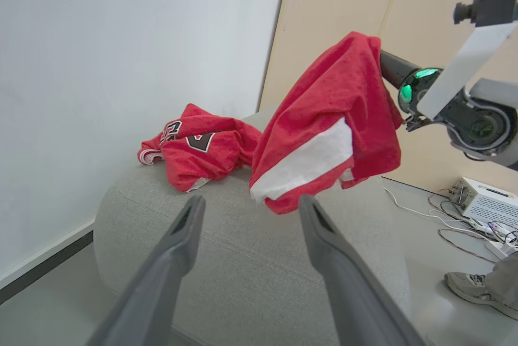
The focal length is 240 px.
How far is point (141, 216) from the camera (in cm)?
38.0
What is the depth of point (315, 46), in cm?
132.7
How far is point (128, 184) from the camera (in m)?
0.418
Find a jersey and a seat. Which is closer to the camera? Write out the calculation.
Jersey: pixel (197, 154), depth ≈ 39.9 cm
Seat: pixel (226, 274), depth ≈ 34.0 cm
Comparison: 34.0 < 39.9
Answer: seat
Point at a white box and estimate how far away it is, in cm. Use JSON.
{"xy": [489, 204], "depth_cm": 118.7}
